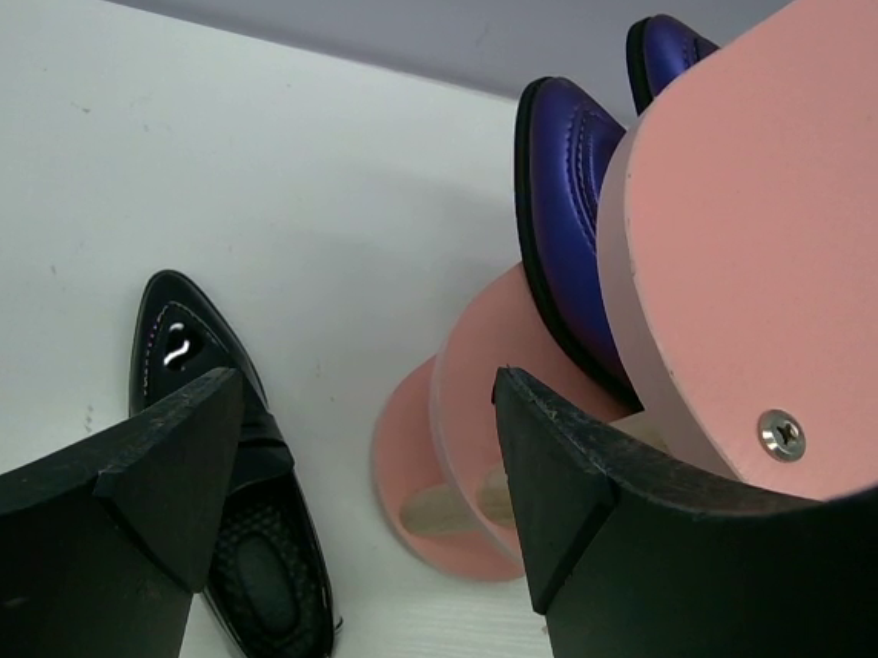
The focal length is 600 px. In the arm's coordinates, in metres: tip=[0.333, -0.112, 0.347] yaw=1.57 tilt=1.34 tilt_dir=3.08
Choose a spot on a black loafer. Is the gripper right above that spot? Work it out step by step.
Black loafer: pixel (269, 591)
Spot straight below the gripper: (282, 514)
Gap right in the picture ≈ -0.004 m
Gap up in the picture ≈ -0.046 m
Picture right, in the arm's axes = (cos(yaw), sin(yaw)) = (cos(1.57), sin(1.57)) = (0.001, 1.000)
Picture up, in the arm's axes = (-sin(yaw), cos(yaw)) = (-1.000, 0.001)
Move = gap right · picture right + gap up · picture up = -0.004 · (0.001, 1.000) + (-0.046) · (-1.000, 0.001) = (0.046, -0.004) m
Target = tip + move = (0.333, -0.112) + (0.046, -0.004) = (0.379, -0.116) m
Length of the move = √(0.046² + (-0.004)²) = 0.046 m
Lined up (within 0.02 m)? 0.046 ≥ 0.02, so no
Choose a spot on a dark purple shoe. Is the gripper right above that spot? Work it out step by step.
Dark purple shoe: pixel (568, 135)
Spot straight below the gripper: (282, 514)
Gap right in the picture ≈ 0.124 m
Gap up in the picture ≈ 0.172 m
Picture right, in the arm's axes = (cos(yaw), sin(yaw)) = (cos(1.57), sin(1.57)) = (0.001, 1.000)
Picture up, in the arm's axes = (-sin(yaw), cos(yaw)) = (-1.000, 0.001)
Move = gap right · picture right + gap up · picture up = 0.124 · (0.001, 1.000) + 0.172 · (-1.000, 0.001) = (-0.172, 0.124) m
Target = tip + move = (0.333, -0.112) + (-0.172, 0.124) = (0.161, 0.012) m
Length of the move = √((-0.172)² + 0.124²) = 0.212 m
Lined up (within 0.02 m)? 0.212 ≥ 0.02, so no
